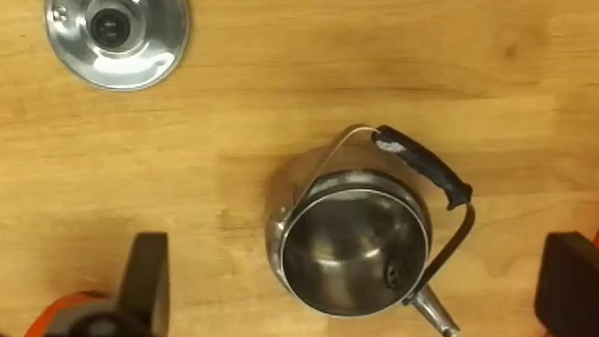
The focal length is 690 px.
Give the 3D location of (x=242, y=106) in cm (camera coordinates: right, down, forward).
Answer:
(-4.1, -4.4, 49.0)

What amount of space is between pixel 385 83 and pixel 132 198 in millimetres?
202

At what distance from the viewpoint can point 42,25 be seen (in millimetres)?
455

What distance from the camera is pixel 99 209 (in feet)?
1.678

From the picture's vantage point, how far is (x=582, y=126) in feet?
1.705

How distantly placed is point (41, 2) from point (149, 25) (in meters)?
0.075

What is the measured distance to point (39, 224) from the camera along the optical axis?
0.512 meters

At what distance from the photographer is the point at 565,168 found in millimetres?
531

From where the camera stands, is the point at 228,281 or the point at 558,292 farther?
the point at 228,281

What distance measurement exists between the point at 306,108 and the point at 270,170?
5.4 centimetres

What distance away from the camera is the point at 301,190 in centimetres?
45.0

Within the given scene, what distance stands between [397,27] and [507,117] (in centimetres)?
10.6

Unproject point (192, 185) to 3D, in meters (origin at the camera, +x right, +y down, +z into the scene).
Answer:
(-0.080, 0.012, 0.510)

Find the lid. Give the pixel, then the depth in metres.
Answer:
(81, 45), 0.451 metres

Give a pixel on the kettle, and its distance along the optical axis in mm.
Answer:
(328, 265), 489 mm

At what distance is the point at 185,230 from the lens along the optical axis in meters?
0.525

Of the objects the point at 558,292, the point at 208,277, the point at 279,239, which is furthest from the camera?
the point at 208,277

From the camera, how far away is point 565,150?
52.5 centimetres

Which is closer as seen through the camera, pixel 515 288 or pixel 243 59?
pixel 243 59
